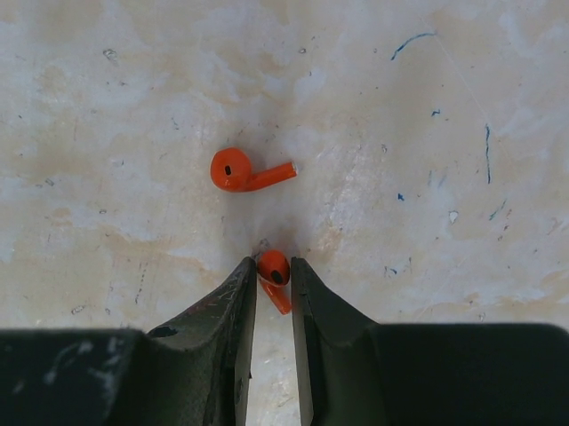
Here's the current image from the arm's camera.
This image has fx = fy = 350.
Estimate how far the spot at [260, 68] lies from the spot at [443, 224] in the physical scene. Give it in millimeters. 100 mm.
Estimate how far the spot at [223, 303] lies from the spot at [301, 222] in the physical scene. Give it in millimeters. 62 mm.
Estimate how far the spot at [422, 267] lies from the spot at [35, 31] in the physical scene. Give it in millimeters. 176 mm.
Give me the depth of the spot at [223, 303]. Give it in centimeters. 9.2 cm.
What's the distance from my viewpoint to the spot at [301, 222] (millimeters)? 146 mm.
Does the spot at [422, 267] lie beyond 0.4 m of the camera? No.
